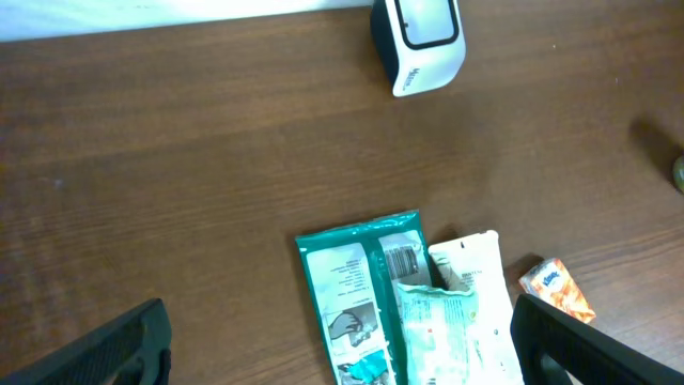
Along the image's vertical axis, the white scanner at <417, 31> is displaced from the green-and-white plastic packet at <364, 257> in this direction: up.
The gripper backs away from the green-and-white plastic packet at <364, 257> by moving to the left.
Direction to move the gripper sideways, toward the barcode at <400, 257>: right.
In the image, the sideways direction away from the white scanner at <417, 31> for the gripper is left.
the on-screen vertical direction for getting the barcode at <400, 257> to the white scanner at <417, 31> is up
